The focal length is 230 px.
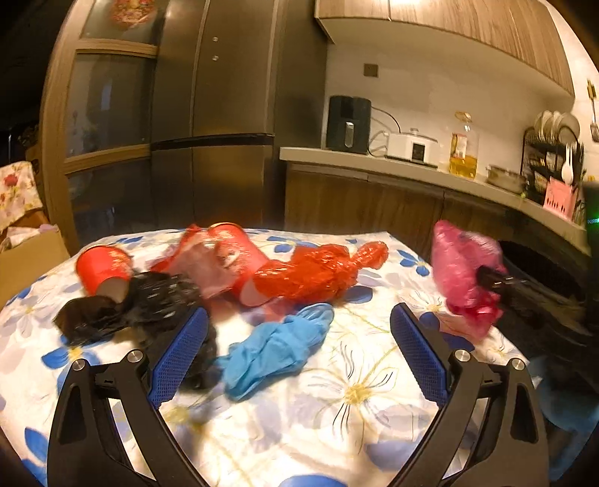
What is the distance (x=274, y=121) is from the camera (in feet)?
2.508

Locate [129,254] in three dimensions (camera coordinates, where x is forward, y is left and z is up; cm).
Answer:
(31.3, 28.1, -1.5)

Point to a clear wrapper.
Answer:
[202, 262]

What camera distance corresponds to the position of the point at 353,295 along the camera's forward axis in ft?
0.888

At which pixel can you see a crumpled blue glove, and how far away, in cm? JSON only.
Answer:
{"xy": [273, 348], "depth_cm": 15.4}

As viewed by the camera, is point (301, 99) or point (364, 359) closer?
point (364, 359)

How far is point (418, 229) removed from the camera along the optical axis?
2.573 feet

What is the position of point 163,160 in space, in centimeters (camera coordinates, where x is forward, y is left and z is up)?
(94.4, 66.0, 41.5)

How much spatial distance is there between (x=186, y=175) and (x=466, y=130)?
1.355 meters

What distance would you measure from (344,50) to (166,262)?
1.531m

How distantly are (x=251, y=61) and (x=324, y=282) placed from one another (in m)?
0.830

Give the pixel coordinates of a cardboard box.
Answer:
(26, 259)

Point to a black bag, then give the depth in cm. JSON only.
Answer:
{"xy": [142, 304], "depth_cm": 11.2}

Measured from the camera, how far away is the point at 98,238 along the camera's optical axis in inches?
33.69

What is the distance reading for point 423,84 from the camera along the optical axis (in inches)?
37.55

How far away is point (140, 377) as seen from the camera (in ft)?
0.182

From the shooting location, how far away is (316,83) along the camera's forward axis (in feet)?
3.356

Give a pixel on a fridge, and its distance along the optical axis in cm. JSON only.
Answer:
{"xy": [213, 131], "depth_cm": 78.7}

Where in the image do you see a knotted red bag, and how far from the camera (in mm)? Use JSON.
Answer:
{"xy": [315, 274], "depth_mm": 223}

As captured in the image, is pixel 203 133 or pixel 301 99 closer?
pixel 203 133

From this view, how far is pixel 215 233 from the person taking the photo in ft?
0.798

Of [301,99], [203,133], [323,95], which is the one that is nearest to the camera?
[203,133]

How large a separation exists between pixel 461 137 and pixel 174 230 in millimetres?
1238
